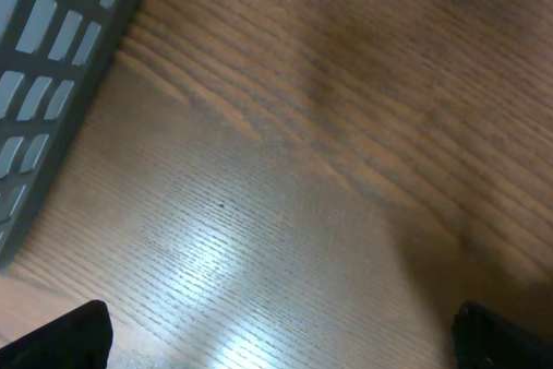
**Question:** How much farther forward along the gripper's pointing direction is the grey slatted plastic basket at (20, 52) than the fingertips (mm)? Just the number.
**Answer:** 94

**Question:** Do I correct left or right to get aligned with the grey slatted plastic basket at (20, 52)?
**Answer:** left

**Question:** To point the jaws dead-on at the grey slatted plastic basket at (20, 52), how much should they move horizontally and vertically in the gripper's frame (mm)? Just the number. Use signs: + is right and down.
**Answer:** -112, -62

